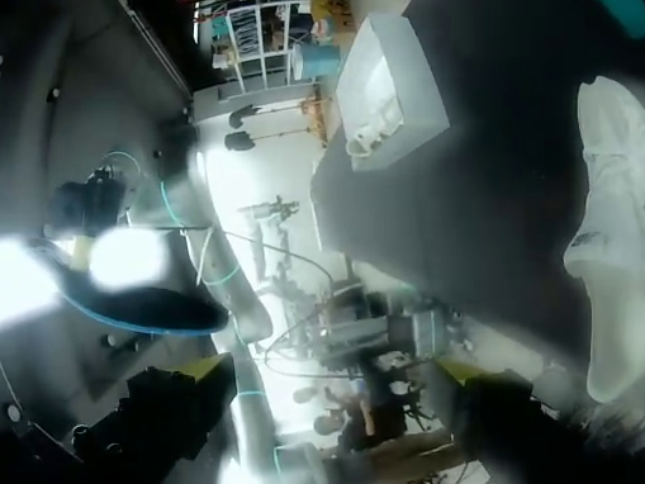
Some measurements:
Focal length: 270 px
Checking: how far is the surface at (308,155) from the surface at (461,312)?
459 cm.
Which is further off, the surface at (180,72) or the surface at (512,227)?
The surface at (180,72).
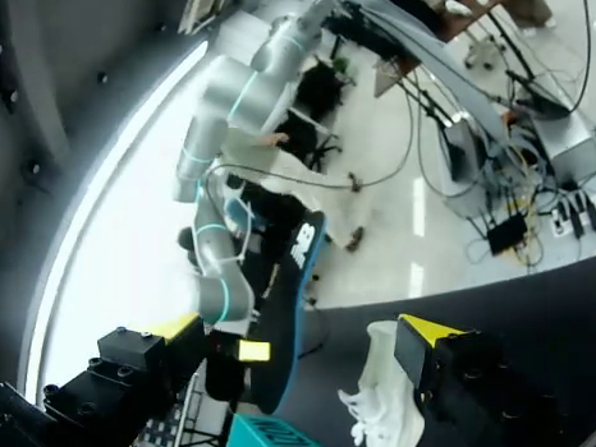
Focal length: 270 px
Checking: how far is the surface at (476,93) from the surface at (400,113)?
184 cm.
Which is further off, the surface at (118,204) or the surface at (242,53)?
The surface at (242,53).
